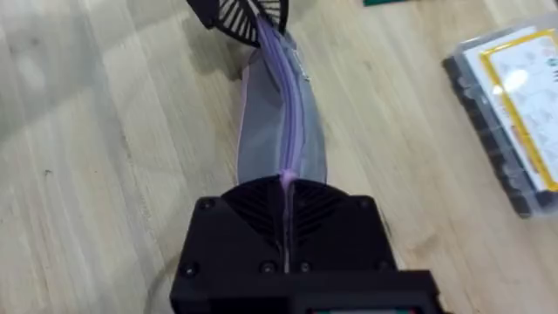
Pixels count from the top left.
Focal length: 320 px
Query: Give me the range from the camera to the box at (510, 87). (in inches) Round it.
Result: 13
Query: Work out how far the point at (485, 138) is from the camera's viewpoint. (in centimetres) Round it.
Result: 35
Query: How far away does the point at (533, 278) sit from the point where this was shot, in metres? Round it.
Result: 0.33
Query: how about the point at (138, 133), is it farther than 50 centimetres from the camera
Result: Nope
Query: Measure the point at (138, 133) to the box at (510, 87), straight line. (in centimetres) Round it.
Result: 40
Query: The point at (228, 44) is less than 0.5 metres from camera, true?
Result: Yep
